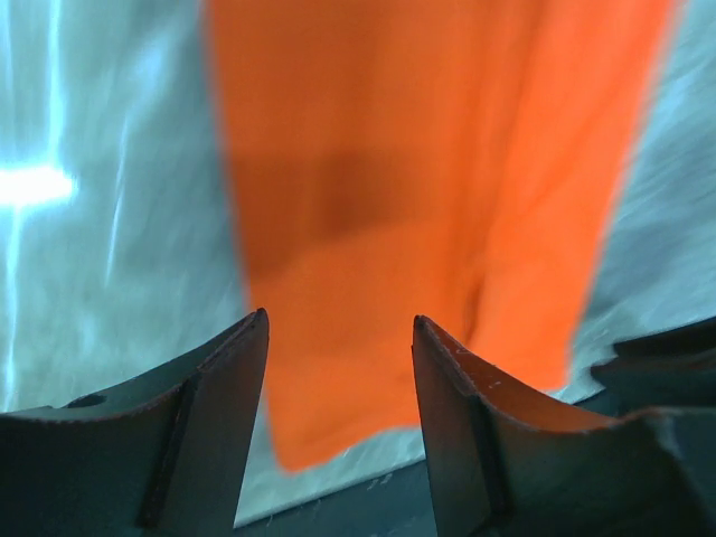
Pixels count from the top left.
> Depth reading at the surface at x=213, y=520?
9.5 cm
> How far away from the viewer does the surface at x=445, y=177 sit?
20.6 cm
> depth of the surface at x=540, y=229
24.8 cm
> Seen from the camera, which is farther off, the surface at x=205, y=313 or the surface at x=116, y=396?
the surface at x=205, y=313
